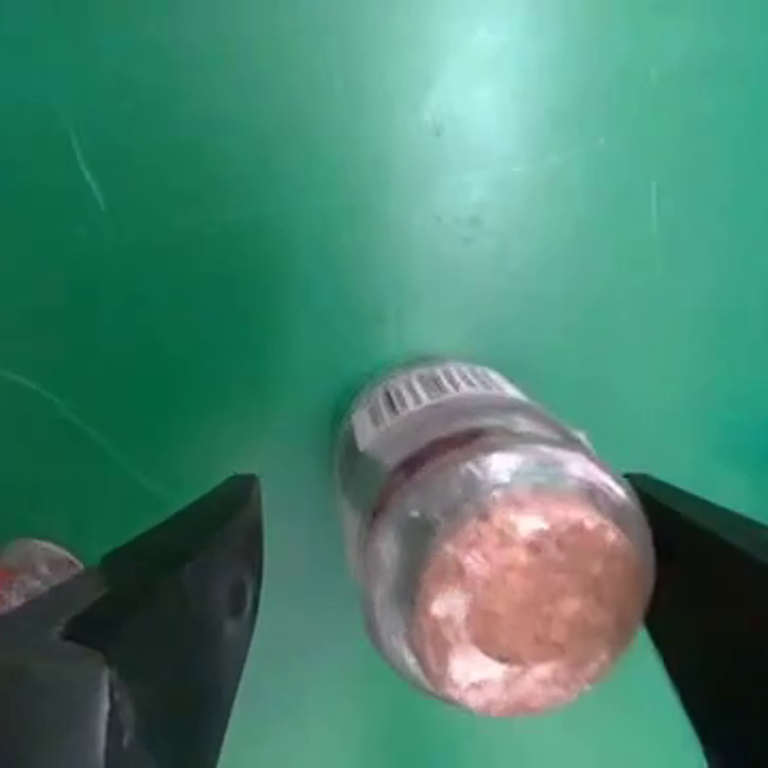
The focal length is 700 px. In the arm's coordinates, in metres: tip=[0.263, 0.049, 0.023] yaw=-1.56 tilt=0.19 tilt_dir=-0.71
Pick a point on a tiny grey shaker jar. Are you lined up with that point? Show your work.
Tiny grey shaker jar: at (513, 574)
Spot straight below the gripper: (452, 506)
Gap right in the image ≈ 0.002 m
Gap up in the image ≈ 0.001 m
Image right, in the arm's axes = (cos(yaw), sin(yaw)) = (cos(-1.56), sin(-1.56)) = (0.011, -1.000)
Image up, in the arm's axes = (-sin(yaw), cos(yaw)) = (1.000, 0.011)
Move = gap right · image right + gap up · image up = 0.002 · (0.011, -1.000) + 0.001 · (1.000, 0.011) = (0.001, -0.002) m
New position = tip + move = (0.263, 0.049) + (0.001, -0.002) = (0.264, 0.047) m
Distance to move = √(0.001² + (-0.002)²) = 0.002 m
Lined up (within 0.02 m)? 0.002 < 0.02, so yes
